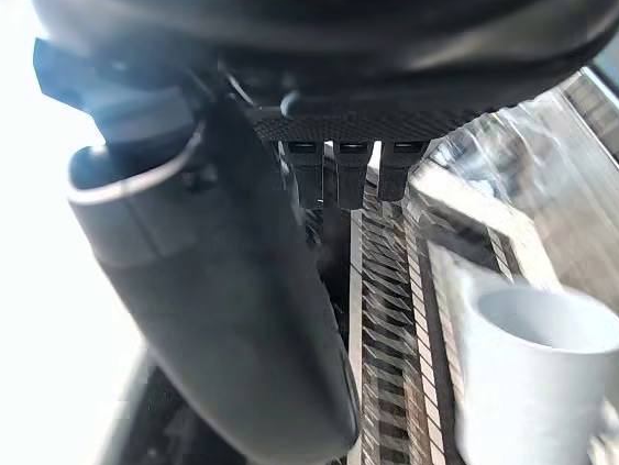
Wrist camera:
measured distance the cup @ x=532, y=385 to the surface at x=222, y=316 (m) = 0.18
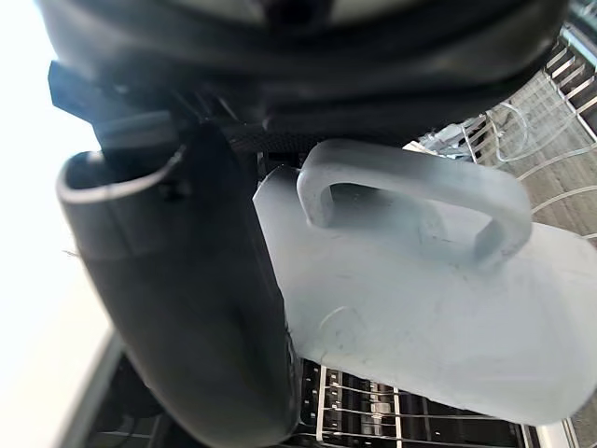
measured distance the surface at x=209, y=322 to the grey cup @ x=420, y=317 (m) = 0.06
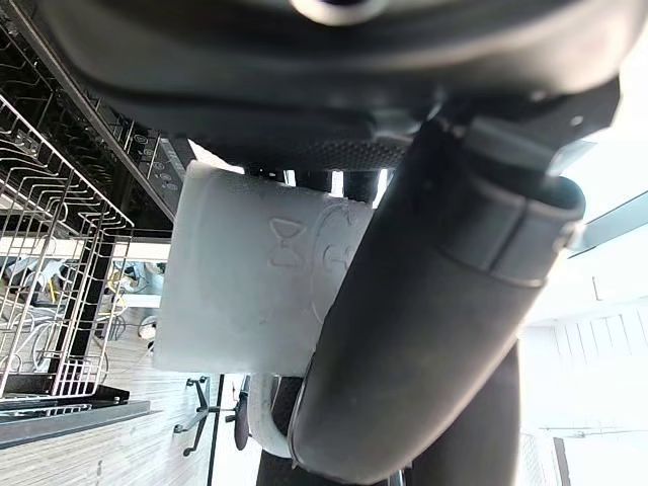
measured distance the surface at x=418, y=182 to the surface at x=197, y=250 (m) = 0.06
